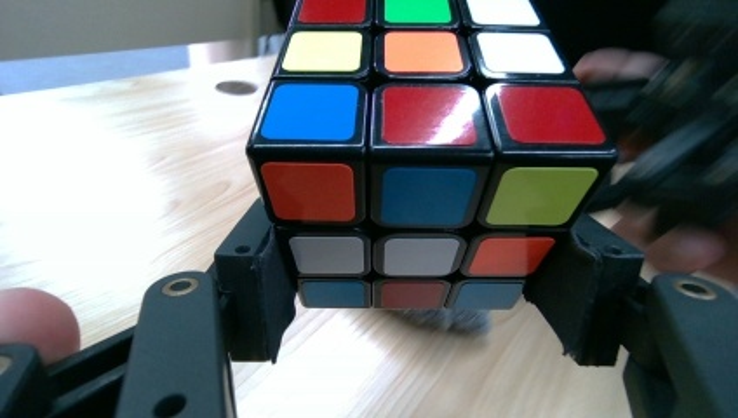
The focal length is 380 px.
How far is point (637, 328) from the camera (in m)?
0.068
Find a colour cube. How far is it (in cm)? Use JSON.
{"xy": [432, 150], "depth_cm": 6.3}
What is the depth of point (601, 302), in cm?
7.2
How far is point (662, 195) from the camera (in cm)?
14.5
